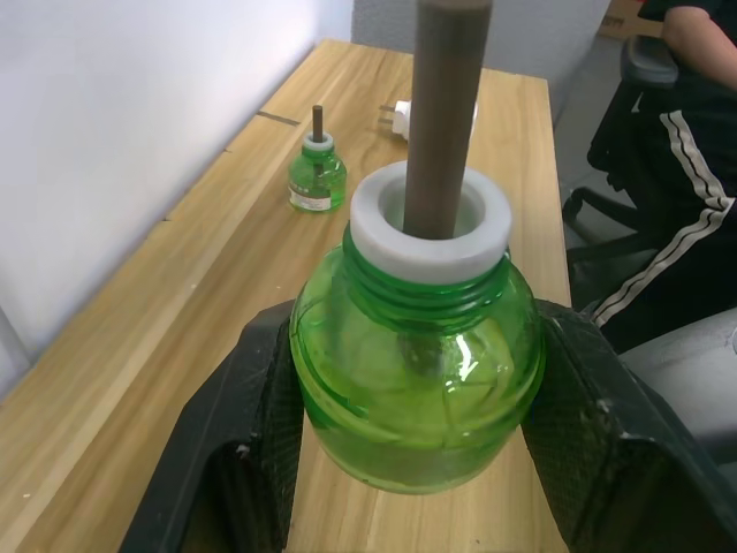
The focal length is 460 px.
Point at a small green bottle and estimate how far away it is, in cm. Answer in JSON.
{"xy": [416, 336], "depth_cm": 6.6}
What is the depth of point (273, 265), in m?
0.278
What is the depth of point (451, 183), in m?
0.061
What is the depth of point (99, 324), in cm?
24.0
